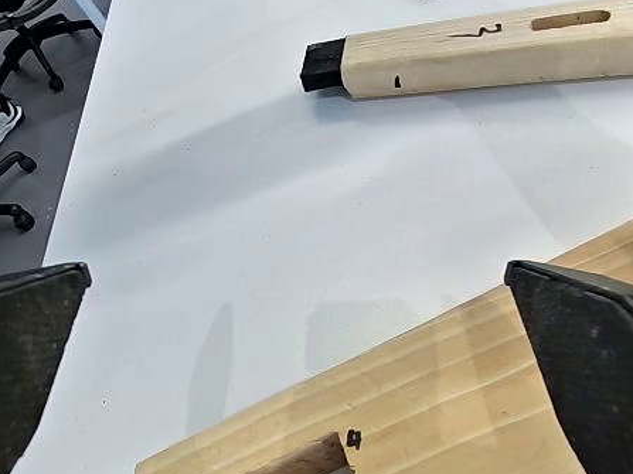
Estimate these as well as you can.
How far away from the viewer does the point at (x=159, y=278) sit?
221mm.
How far away from the viewer does the point at (x=166, y=128) sit?
297mm.
How far away from the viewer does the point at (x=360, y=228) sit?
202mm.
